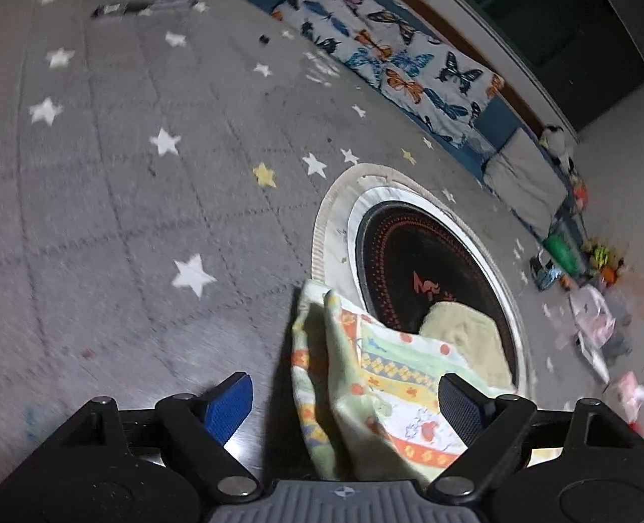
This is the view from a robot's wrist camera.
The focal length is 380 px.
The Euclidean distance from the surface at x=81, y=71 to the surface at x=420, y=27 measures 186.8 cm.
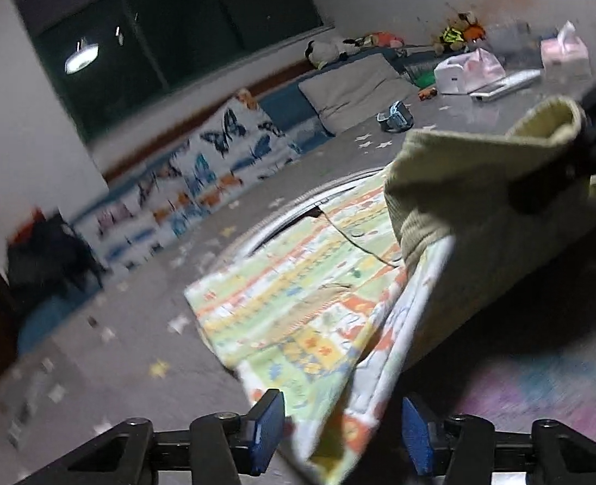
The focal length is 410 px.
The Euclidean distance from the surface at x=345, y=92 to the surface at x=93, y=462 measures 233.9 cm.
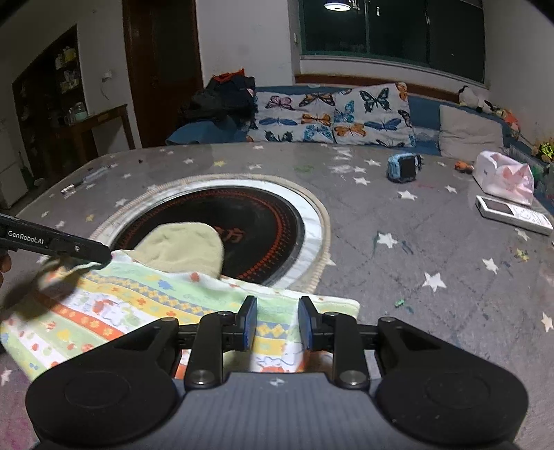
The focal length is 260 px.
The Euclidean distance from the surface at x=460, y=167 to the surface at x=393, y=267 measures 35.9 cm.
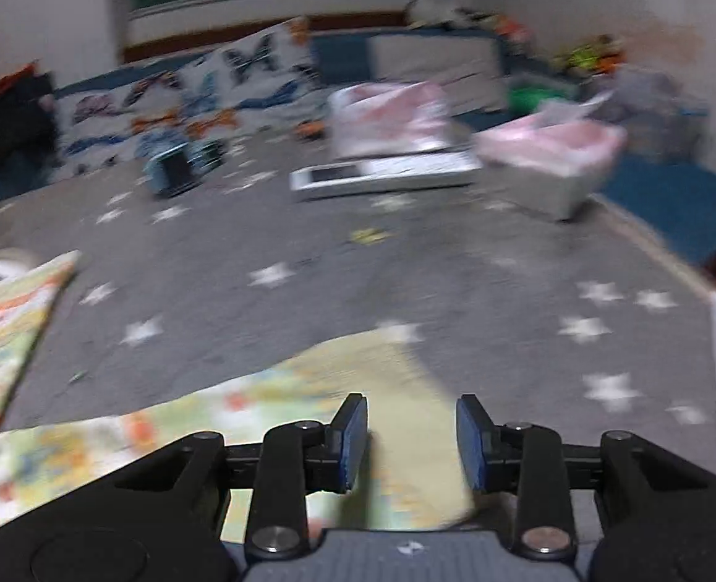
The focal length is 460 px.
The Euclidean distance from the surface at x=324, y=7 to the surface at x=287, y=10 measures 21.4 cm.
